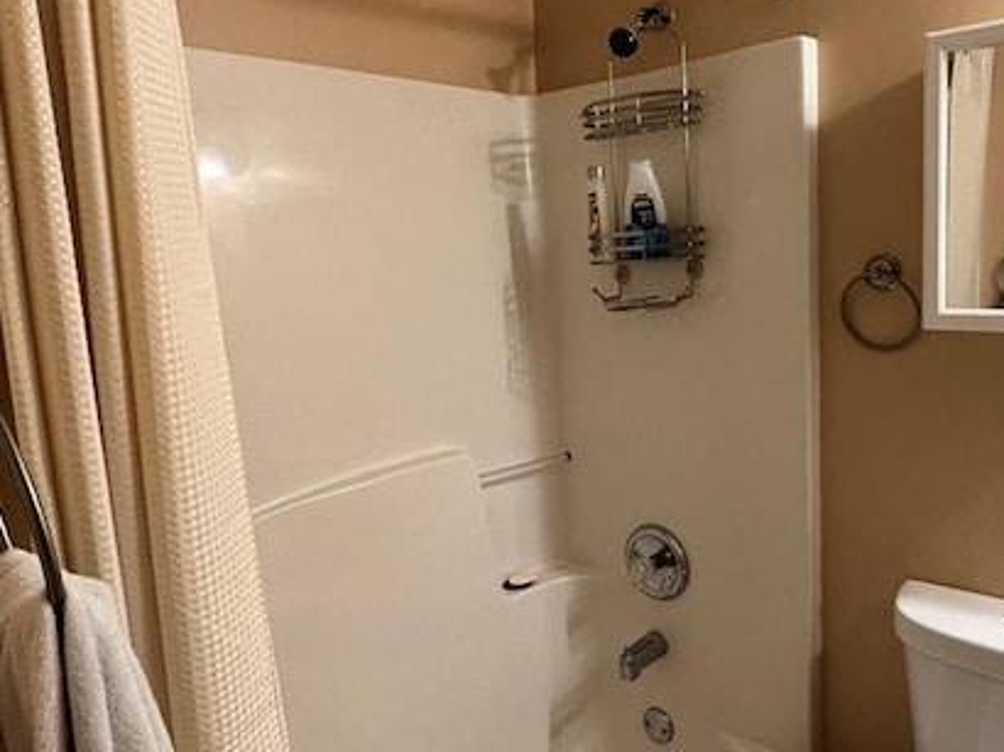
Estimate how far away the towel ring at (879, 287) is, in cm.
147.9
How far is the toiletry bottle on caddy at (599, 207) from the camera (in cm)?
177.8
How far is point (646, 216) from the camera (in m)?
1.695
